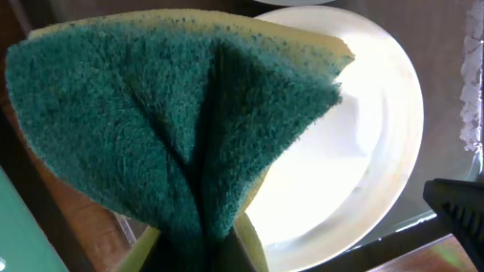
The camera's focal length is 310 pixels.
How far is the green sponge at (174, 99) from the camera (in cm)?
6.6
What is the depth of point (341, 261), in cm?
26.5
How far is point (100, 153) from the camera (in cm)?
7.0
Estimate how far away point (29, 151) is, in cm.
18.6
